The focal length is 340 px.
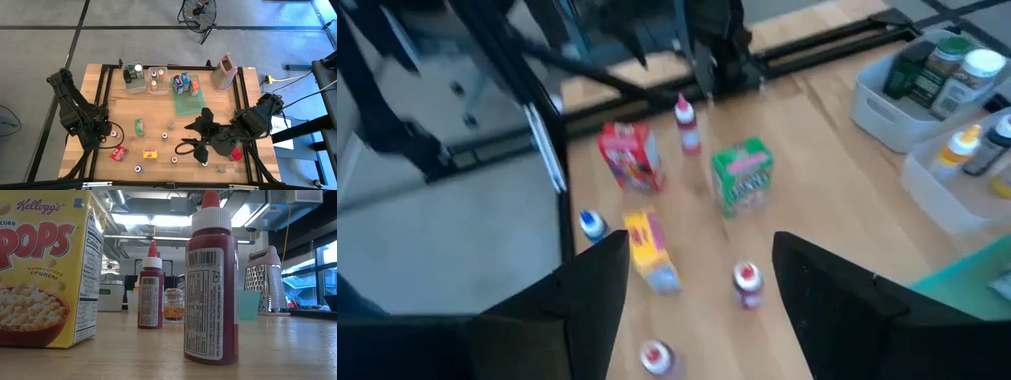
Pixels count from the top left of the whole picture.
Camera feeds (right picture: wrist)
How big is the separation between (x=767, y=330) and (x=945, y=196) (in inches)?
11.32

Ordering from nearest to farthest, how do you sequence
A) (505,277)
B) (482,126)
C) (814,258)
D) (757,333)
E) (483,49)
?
(814,258)
(757,333)
(483,49)
(505,277)
(482,126)

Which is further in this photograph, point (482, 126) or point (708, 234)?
point (482, 126)

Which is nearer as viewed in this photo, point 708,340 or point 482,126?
point 708,340

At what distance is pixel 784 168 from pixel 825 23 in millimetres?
402

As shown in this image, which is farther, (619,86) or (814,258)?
(619,86)

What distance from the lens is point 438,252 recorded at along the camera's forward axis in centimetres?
165.1

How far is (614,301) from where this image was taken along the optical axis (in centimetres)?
8.8

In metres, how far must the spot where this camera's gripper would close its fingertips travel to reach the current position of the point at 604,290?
0.040

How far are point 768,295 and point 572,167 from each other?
0.417 metres

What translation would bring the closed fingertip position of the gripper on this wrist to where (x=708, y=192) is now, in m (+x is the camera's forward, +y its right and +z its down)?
(0.461, 0.049, -0.011)

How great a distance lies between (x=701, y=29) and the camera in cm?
56.9

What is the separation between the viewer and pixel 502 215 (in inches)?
66.90

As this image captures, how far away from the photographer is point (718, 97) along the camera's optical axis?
679mm

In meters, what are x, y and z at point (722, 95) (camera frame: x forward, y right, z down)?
(0.676, 0.100, -0.182)

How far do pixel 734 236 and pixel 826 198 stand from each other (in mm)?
154

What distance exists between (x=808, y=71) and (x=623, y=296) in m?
0.701

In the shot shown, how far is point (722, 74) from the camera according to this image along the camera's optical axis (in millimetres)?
654

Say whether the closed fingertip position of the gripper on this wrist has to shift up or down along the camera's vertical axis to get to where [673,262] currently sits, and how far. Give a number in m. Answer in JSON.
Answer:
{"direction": "down", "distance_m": 0.095}

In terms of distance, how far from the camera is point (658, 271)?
0.415 m

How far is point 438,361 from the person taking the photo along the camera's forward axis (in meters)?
0.035

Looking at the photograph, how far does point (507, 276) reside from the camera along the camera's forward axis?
150.9 centimetres

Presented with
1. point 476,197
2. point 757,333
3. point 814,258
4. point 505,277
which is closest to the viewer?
point 814,258

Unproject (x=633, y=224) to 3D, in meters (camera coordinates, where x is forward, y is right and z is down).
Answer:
(0.416, -0.047, 0.044)

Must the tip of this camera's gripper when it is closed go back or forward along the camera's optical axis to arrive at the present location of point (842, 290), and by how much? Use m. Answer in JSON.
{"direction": "back", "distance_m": 0.039}

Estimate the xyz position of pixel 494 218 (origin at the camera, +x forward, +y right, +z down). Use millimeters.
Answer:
(1700, -886, 150)

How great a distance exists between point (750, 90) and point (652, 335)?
48.4cm
